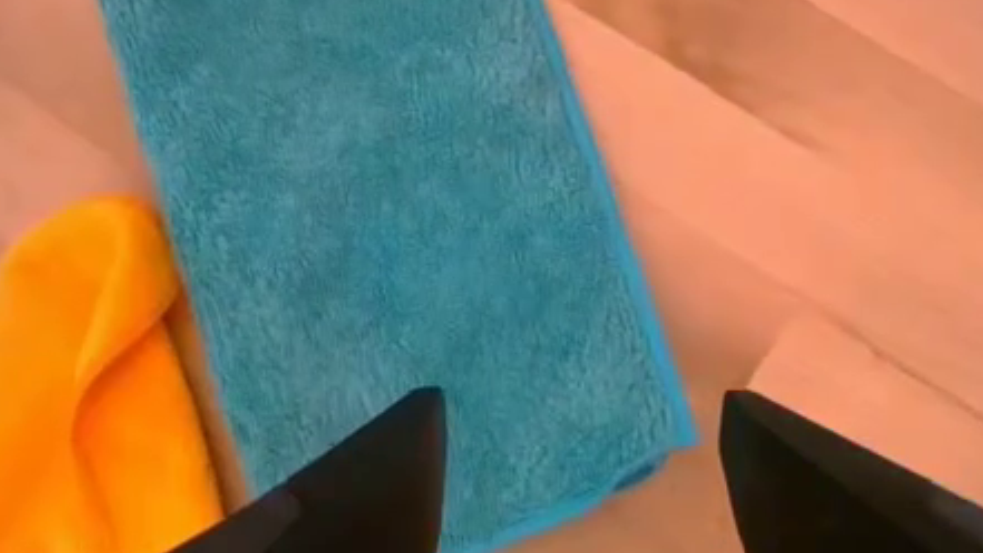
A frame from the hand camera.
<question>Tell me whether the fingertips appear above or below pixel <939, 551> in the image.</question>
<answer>The fingertips appear above pixel <939, 551> in the image.</answer>
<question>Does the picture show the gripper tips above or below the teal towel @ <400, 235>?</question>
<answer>In the picture, the gripper tips are below the teal towel @ <400, 235>.</answer>
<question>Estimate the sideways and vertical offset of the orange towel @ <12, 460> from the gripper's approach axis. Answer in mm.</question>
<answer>Shift 190 millimetres left and 84 millimetres down.</answer>
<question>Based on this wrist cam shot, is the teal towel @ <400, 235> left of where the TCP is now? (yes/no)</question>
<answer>Yes</answer>
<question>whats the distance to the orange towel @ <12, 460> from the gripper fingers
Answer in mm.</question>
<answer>Roughly 238 millimetres.</answer>
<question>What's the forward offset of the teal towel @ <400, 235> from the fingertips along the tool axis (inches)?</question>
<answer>Estimated 6.0 inches.</answer>
